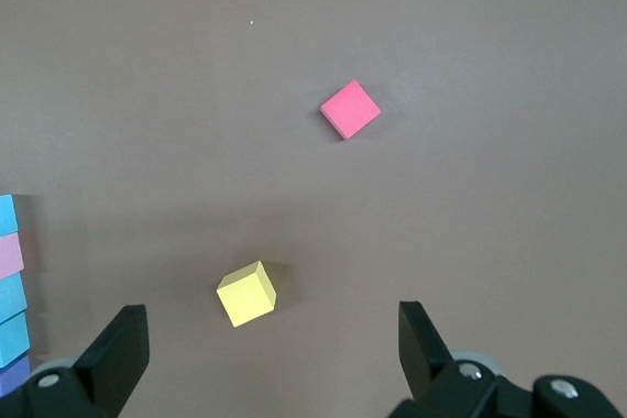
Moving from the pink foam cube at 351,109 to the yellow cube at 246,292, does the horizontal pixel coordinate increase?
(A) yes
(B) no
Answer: (B)
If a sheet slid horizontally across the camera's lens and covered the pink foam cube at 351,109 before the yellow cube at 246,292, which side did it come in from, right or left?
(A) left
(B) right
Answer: (B)
